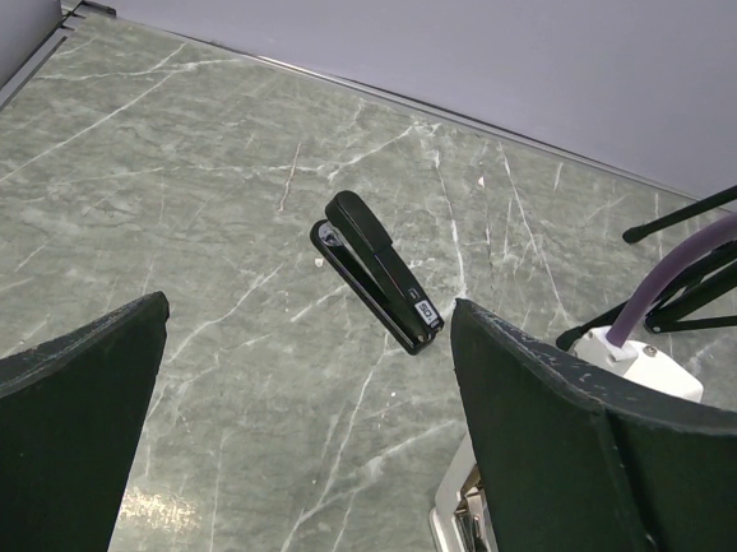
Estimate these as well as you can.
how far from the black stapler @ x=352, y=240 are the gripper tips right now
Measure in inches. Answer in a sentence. The fingertips are 11.3 inches from the black stapler.
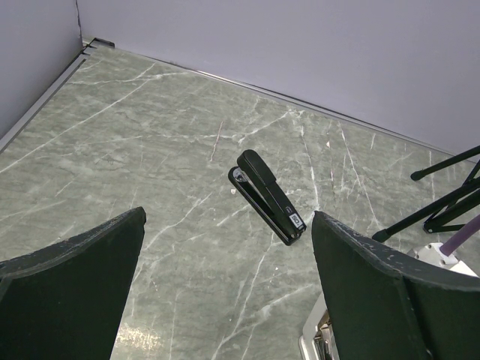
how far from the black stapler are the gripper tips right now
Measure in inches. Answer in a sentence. The fingertips are 11.3 inches from the black stapler.
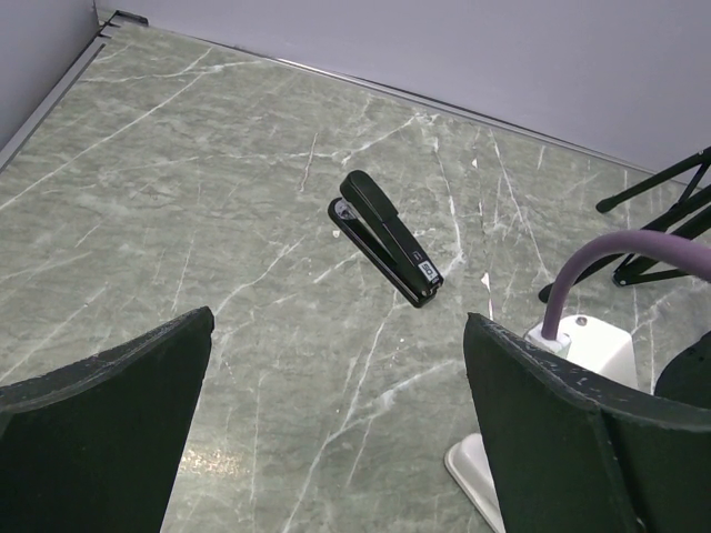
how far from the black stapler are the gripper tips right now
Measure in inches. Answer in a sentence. The fingertips are 11.6 inches from the black stapler.
